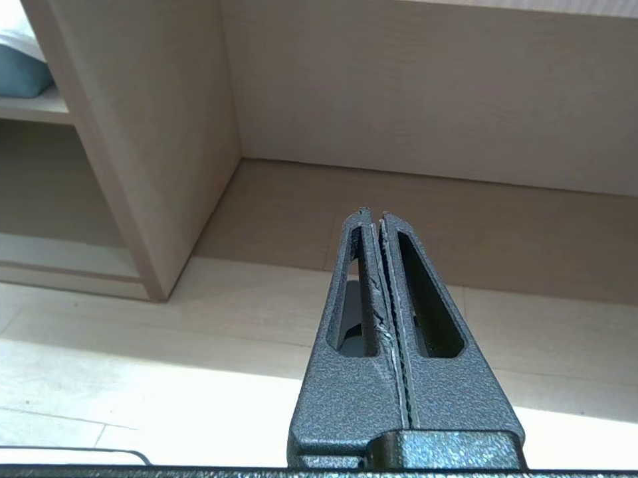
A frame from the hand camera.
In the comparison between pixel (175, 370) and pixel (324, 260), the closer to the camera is pixel (175, 370).
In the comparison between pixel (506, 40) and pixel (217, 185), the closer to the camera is pixel (506, 40).
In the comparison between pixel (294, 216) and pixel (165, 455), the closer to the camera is pixel (165, 455).
